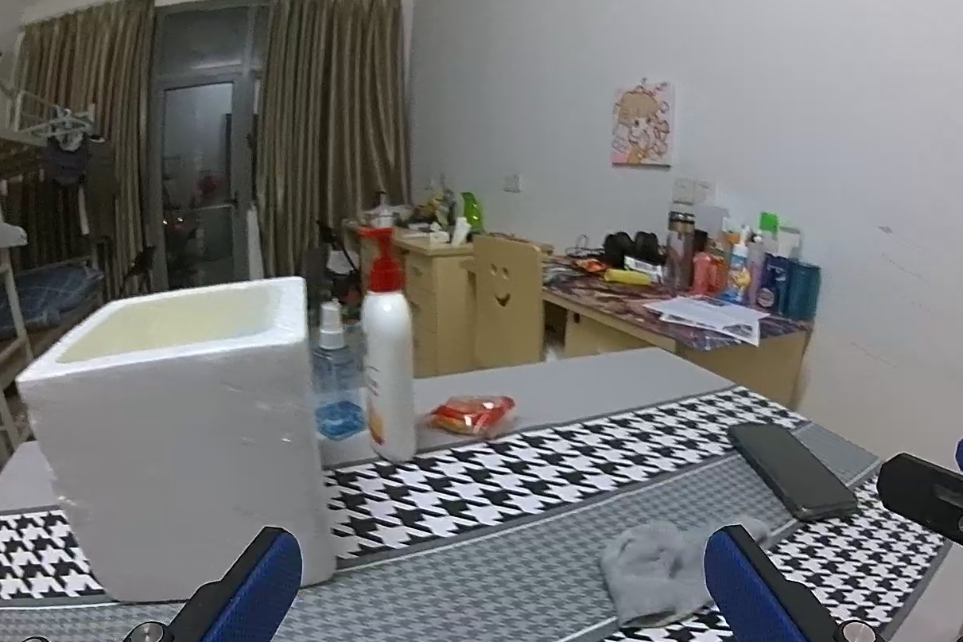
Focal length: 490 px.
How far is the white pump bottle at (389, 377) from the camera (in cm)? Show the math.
Physical size ≈ 19.8 cm
Opposite edges: (381, 228), (394, 461)
Size in pixels = sqrt((394 - 381)^2 + (461 - 228)^2) = 233 px
Distance = focal length * physical size / size in pixels = 490 * 19.8 / 233 = 41.6 cm
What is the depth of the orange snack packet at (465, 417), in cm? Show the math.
Physical size ≈ 8.1 cm
Opposite edges: (427, 418), (509, 416)
Size in pixels = sqrt((509 - 427)^2 + (418 - 416)^2) = 82 px
Distance = focal length * physical size / size in pixels = 490 * 8.1 / 82 = 48.4 cm
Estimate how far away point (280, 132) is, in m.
3.042
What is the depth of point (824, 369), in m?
1.087
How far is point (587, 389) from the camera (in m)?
0.595
